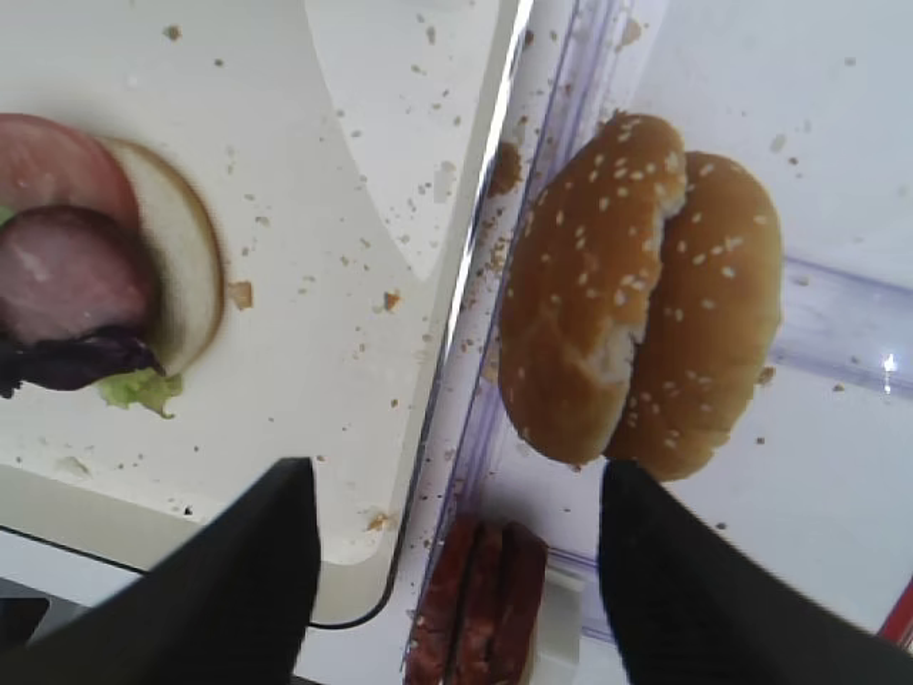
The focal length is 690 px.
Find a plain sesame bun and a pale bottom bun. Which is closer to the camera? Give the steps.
Plain sesame bun: pixel (585, 264), depth ≈ 14.5 cm
Pale bottom bun: pixel (176, 227), depth ≈ 23.6 cm
Depths: 14.5 < 23.6
Answer: plain sesame bun
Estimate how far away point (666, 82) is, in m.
0.210
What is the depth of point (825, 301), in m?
0.223
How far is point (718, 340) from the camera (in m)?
0.151
